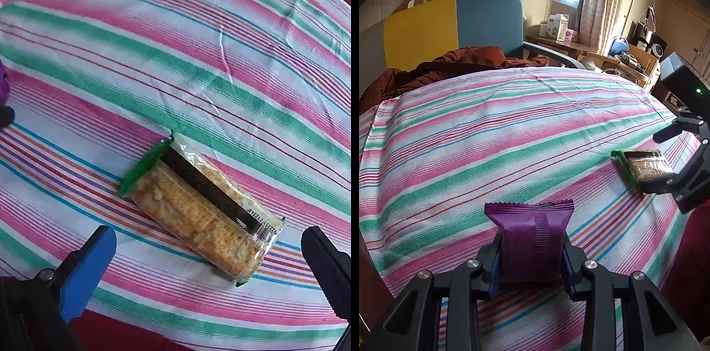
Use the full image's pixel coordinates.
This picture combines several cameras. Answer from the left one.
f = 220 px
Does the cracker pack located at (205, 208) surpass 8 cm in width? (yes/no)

No.

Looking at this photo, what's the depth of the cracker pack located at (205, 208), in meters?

0.130 m.

